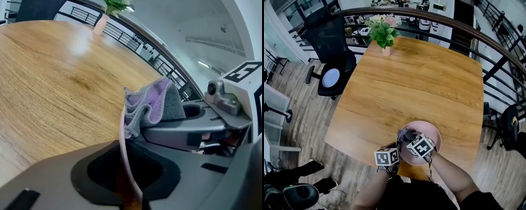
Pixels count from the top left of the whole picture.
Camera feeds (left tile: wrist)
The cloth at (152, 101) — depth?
10.3 centimeters.

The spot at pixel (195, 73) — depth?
499.6 centimeters.

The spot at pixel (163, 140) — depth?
10.1 centimeters.

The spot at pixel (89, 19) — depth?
333.9 centimeters.

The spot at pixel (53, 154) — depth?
5.9 centimeters.

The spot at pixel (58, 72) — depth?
10.9 centimeters.

